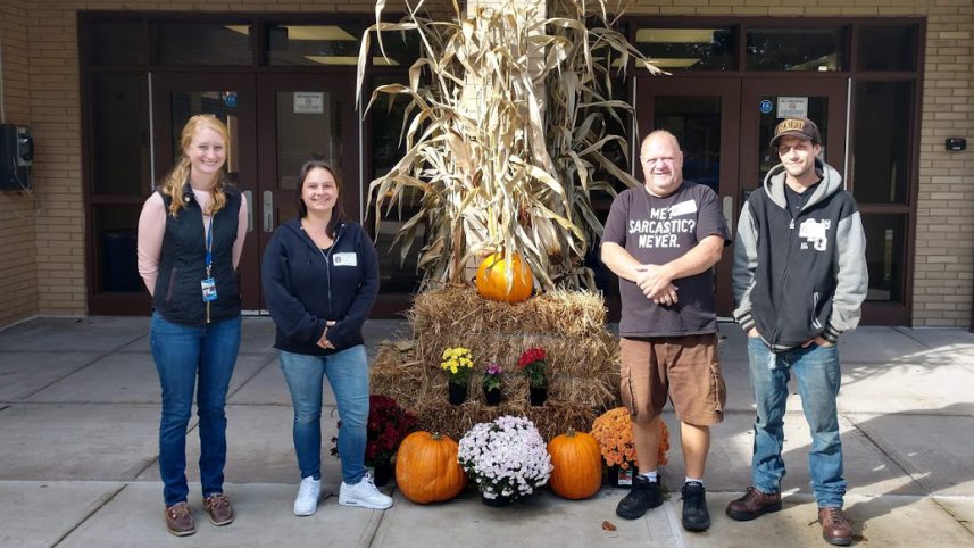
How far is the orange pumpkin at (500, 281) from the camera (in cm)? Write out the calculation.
Endpoints: (474, 279), (534, 279)
Physical span ~ 30.6 cm
Apparent span = 534 - 474 = 60 px
Focal length ~ 850 px
Depth = focal length * physical span / apparent span = 850 * 30.6 / 60 = 433.5 cm
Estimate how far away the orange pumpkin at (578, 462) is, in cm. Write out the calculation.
Endpoints: (575, 432), (574, 500)
Physical span ~ 31.0 cm
Apparent span = sqrt((575 - 574)**2 + (500 - 432)**2) = 68 px
Depth = focal length * physical span / apparent span = 850 * 31.0 / 68 = 387.5 cm
